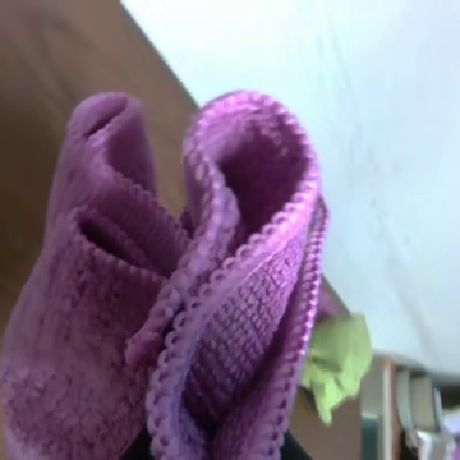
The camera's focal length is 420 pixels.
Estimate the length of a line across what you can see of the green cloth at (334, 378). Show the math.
True span ≈ 18.4 cm
Endpoints: (323, 422), (350, 316)
Span in the image = √((350 - 323)² + (422 - 316)²) = 109 px
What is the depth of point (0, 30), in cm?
28.2
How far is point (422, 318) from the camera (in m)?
0.978
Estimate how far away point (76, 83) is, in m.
0.335
